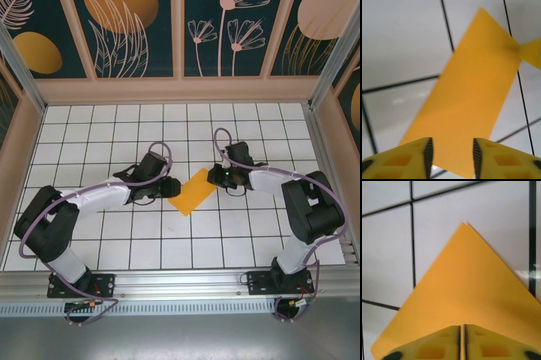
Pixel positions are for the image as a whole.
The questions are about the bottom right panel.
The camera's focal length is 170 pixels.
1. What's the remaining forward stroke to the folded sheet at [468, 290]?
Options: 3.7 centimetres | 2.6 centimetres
3.7 centimetres
